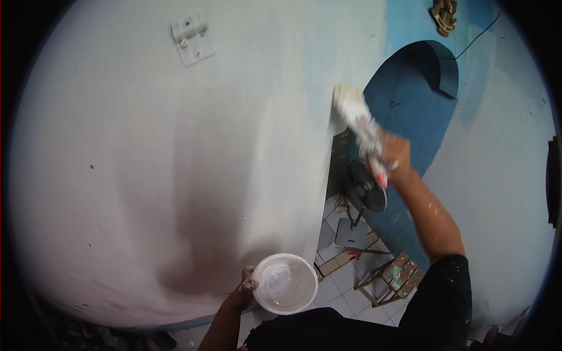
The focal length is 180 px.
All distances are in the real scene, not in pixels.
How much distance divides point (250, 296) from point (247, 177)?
0.274 meters

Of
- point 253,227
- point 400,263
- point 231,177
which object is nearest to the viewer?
point 231,177

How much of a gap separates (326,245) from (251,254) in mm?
1588

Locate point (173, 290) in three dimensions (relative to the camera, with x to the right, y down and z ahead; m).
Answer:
(-0.446, 0.433, 0.517)

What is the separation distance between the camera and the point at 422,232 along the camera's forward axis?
0.851ft

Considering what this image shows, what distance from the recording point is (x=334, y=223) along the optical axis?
6.772 feet

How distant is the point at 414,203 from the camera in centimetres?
26.3

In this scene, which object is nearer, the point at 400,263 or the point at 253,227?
the point at 253,227

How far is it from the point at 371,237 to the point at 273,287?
179.7 centimetres

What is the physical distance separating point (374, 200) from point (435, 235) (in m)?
0.986

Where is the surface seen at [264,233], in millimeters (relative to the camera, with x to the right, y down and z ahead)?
(-57, 141, 479)

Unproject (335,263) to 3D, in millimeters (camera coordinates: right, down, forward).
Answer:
(550, 887, 1770)

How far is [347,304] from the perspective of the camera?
54.70 inches

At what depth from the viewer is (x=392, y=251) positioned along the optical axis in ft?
5.701

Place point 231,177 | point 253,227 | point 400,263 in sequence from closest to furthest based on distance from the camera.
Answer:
1. point 231,177
2. point 253,227
3. point 400,263

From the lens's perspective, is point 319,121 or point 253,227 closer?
point 319,121

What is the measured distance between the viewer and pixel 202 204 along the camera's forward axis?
0.310 metres

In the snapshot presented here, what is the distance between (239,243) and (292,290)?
206 mm

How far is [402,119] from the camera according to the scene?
1096mm

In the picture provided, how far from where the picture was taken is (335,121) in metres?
0.319

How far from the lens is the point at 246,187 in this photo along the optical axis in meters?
0.335

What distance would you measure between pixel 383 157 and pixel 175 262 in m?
0.524

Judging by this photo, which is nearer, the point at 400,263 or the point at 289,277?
the point at 289,277
